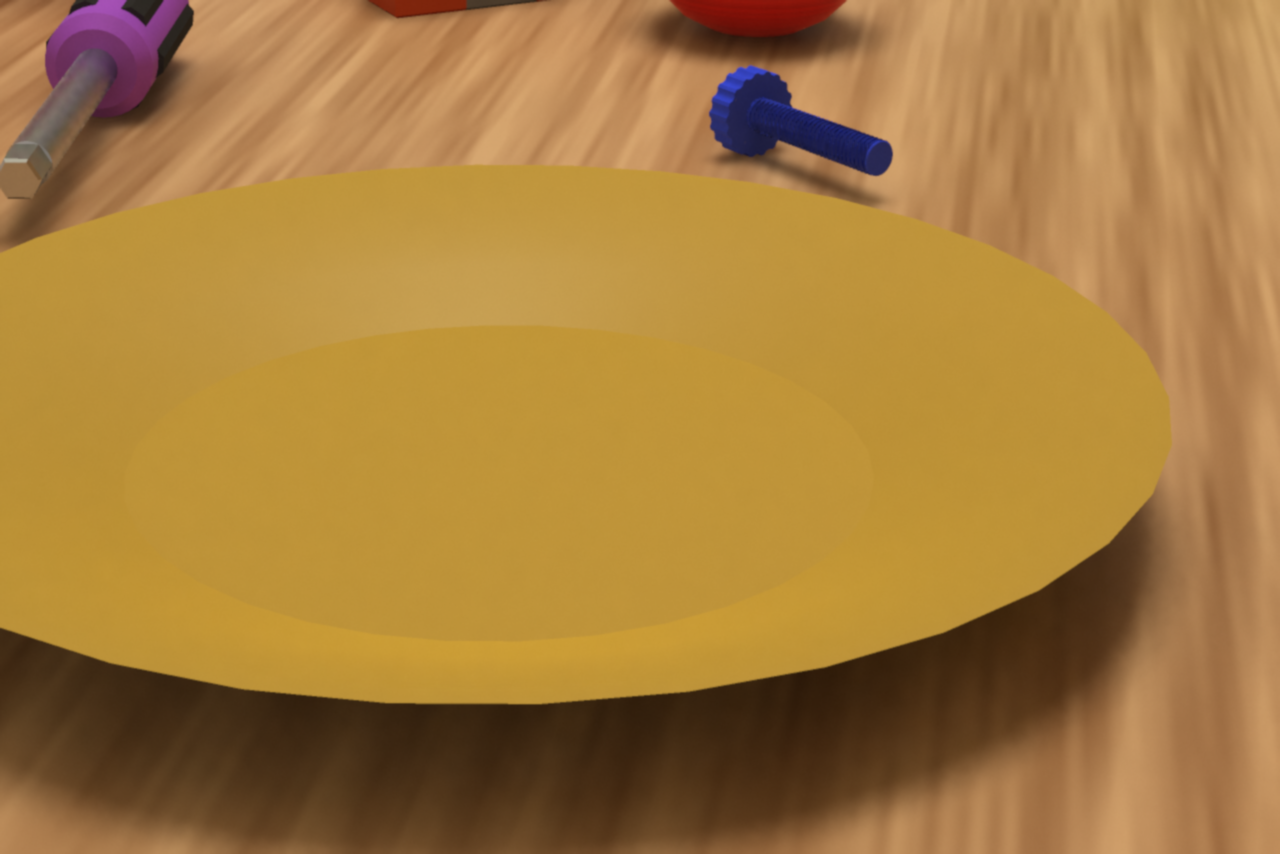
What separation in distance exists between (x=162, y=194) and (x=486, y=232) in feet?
0.307

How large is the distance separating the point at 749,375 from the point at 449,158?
145mm

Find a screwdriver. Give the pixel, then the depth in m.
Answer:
[92, 75], 0.550 m

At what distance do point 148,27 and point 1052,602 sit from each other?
0.968 ft

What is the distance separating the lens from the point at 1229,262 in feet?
1.638

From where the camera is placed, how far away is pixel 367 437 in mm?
407

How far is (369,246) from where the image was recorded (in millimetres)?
465

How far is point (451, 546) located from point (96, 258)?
0.361ft

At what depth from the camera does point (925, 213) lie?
524 millimetres

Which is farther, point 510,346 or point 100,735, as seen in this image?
point 510,346

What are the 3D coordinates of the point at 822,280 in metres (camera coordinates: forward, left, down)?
(0.451, -0.033, -0.026)

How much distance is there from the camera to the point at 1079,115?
589mm

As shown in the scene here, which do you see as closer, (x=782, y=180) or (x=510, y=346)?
(x=510, y=346)

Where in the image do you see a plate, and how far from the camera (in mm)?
(543,433), 410 mm

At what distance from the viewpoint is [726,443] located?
1.335 ft

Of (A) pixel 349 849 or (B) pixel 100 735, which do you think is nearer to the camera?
(A) pixel 349 849

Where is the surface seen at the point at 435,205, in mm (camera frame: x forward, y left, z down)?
(475, 39, -42)

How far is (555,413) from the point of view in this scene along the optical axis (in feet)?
1.369

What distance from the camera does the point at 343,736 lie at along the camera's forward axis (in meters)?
0.330
